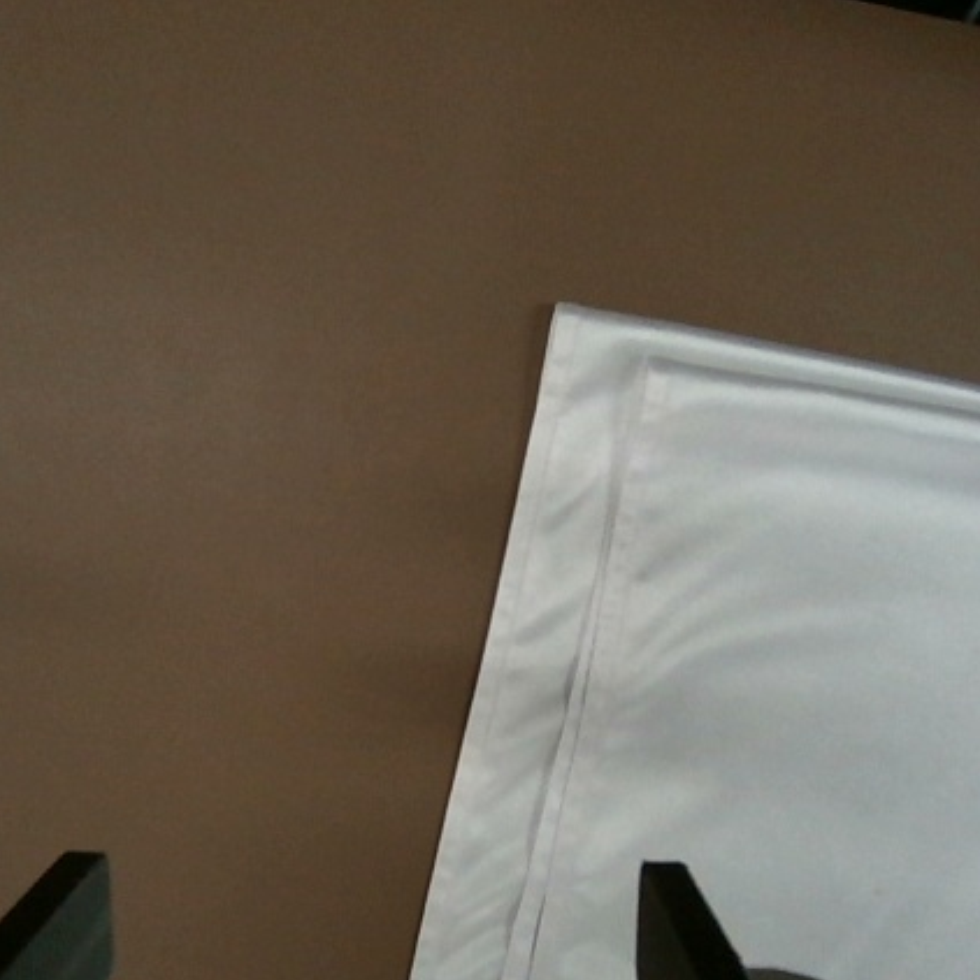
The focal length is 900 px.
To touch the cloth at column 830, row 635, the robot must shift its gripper 20 centimeters right, 1 centimeter up and 26 centimeters forward.
